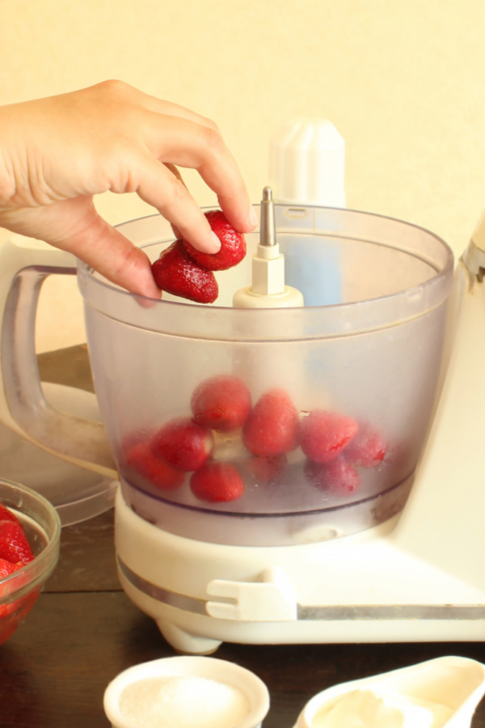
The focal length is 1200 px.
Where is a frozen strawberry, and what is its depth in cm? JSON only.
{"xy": [272, 425], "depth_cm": 62.7}
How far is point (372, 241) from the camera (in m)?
0.74
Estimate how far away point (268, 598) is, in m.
0.63
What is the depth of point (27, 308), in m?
0.73
